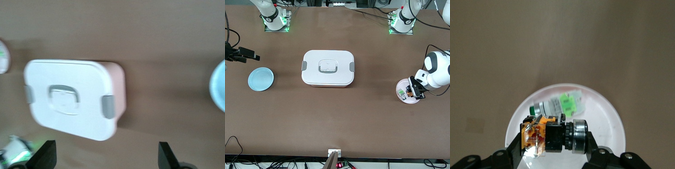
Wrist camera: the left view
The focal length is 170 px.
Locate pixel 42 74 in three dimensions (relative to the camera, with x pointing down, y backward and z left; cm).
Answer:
(-3.3, -55.5, 21.9)

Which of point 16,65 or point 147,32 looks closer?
point 147,32

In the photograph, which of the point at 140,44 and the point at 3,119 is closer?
the point at 140,44

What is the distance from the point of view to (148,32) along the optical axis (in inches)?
20.24

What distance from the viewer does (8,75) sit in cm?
92.0

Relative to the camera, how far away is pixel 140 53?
544 mm

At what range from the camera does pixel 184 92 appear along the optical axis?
51.4 centimetres

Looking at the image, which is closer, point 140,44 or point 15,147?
point 140,44

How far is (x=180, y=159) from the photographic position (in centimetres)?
58.5

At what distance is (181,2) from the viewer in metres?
0.449

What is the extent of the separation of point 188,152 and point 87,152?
44.4cm

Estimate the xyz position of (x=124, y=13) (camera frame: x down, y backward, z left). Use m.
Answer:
(-0.219, -0.531, -0.038)

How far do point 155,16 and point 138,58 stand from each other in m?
0.136

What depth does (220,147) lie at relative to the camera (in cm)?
50.9

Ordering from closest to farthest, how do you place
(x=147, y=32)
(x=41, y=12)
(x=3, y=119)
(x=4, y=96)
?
(x=147, y=32)
(x=41, y=12)
(x=4, y=96)
(x=3, y=119)

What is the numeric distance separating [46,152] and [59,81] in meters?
0.418

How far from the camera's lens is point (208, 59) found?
0.458 meters

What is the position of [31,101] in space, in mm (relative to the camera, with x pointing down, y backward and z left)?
(58, -619, 283)

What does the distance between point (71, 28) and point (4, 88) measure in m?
0.599

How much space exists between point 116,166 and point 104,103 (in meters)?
0.407

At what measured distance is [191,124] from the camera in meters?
0.532

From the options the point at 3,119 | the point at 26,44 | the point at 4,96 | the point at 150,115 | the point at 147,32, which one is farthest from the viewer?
the point at 3,119

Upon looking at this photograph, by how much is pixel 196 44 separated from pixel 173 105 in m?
0.197
